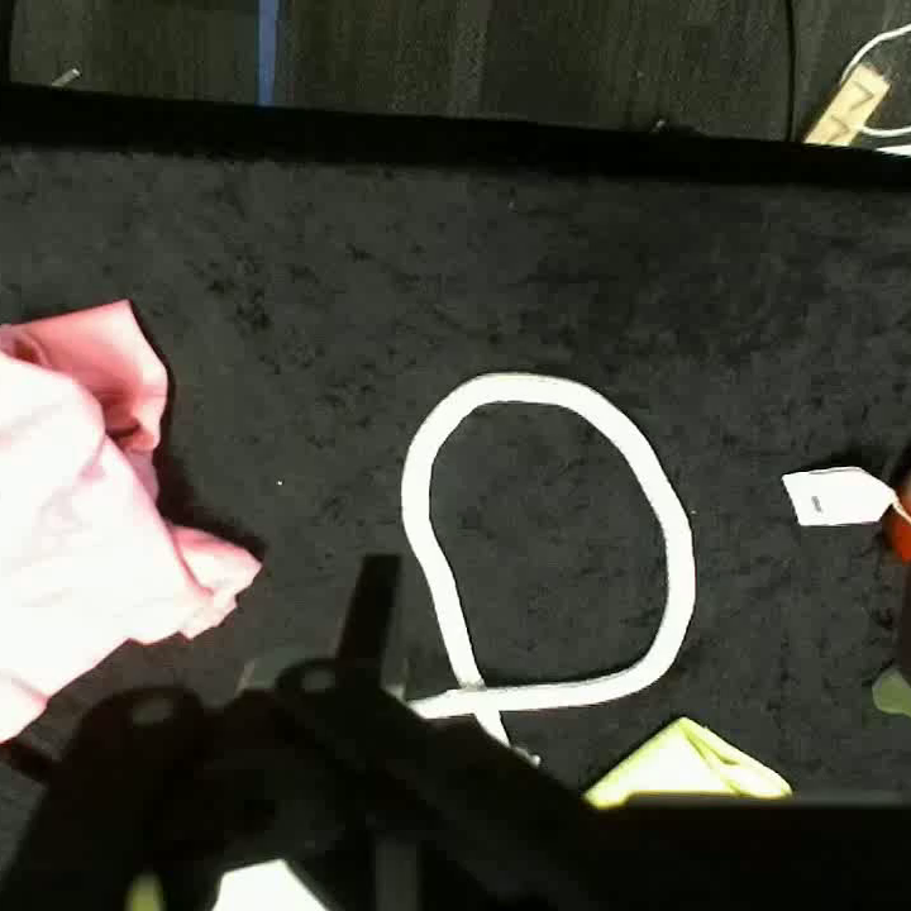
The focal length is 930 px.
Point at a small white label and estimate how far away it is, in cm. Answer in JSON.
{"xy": [839, 497], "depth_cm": 47.8}
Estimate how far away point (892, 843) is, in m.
0.09
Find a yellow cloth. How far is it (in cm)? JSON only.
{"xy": [687, 761], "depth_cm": 55.5}
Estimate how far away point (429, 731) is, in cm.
9.7
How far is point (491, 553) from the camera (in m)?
0.51
